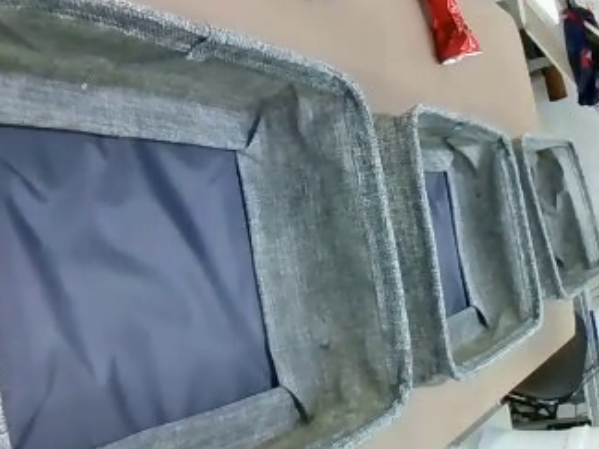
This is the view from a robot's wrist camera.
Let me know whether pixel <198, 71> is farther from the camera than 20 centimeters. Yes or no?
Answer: Yes
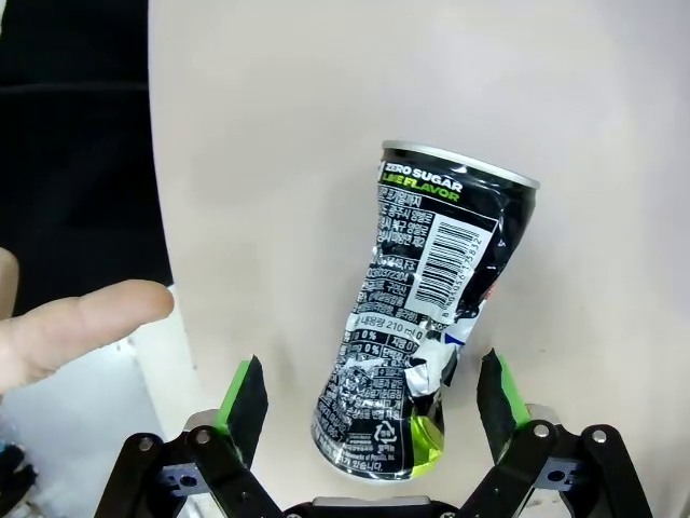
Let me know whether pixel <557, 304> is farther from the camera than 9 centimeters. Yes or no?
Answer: Yes
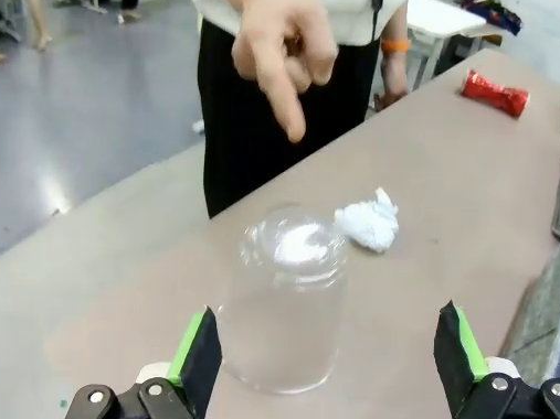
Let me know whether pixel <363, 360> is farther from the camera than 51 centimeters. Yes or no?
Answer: No
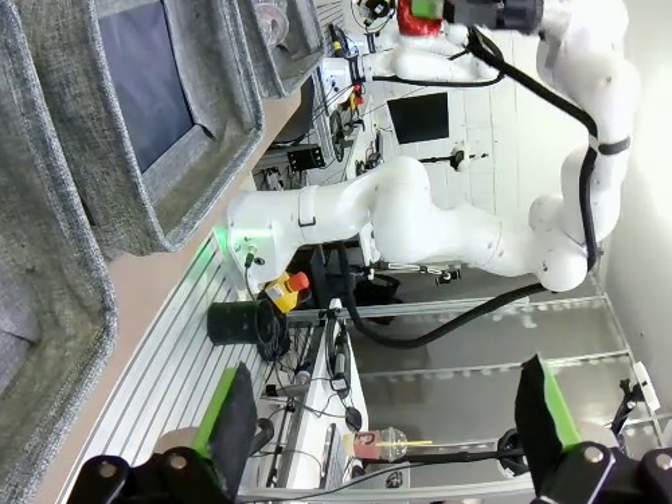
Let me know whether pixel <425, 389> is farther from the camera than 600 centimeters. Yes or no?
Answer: No
